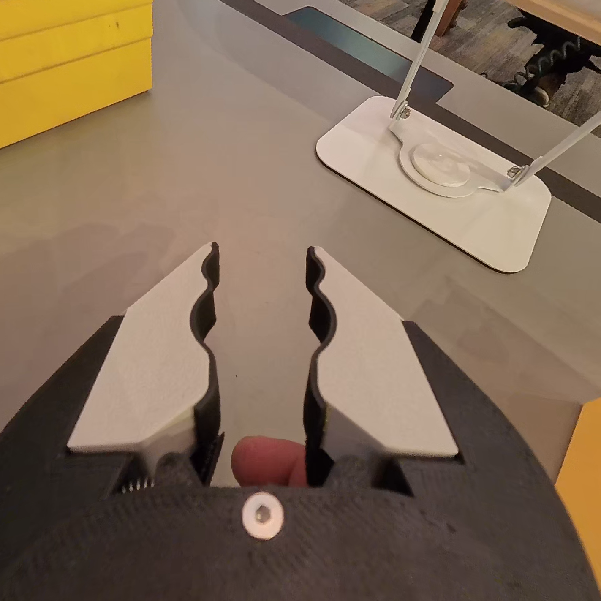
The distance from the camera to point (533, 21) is fifty-three inches.
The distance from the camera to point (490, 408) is three inches.
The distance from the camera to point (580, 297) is thirteen inches.
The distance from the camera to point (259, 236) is eleven inches.
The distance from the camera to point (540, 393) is eleven inches.
